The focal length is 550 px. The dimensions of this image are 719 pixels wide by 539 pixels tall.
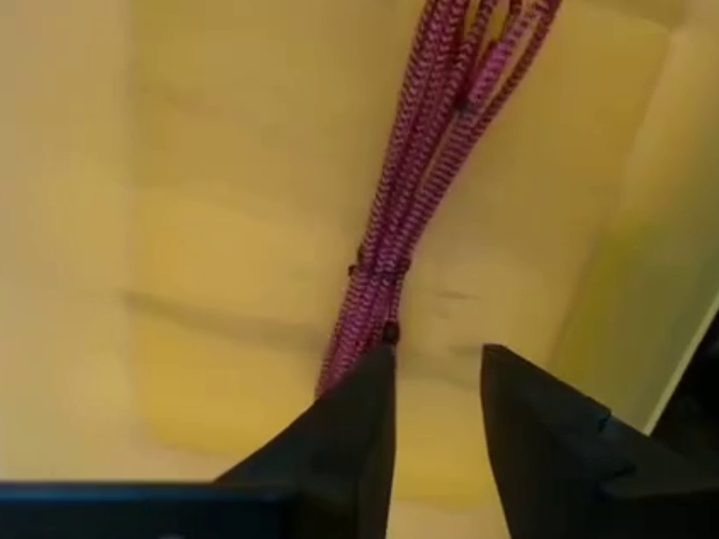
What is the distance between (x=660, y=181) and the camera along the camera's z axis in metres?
0.18

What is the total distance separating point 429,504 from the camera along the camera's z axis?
248 mm

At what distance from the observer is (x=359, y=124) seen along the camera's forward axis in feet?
0.60

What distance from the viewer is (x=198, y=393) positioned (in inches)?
9.59

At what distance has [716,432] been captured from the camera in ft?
0.48

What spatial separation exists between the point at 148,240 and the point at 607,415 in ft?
0.61

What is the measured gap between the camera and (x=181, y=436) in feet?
0.84

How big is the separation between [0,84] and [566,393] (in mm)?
213

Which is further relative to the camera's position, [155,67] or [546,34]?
[155,67]

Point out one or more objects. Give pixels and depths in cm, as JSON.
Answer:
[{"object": "tray", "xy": [107, 216], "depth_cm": 21.5}]

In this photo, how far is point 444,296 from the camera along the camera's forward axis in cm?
20.7

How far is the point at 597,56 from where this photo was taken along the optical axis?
167 millimetres

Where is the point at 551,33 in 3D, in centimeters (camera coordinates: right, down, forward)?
(5.9, -7.3, 16.6)

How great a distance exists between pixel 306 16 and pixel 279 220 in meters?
0.07

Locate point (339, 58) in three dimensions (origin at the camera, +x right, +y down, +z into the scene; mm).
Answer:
(-6, -68, 177)

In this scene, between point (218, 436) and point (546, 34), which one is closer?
point (546, 34)

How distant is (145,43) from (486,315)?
0.15m

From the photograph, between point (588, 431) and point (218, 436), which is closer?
point (588, 431)
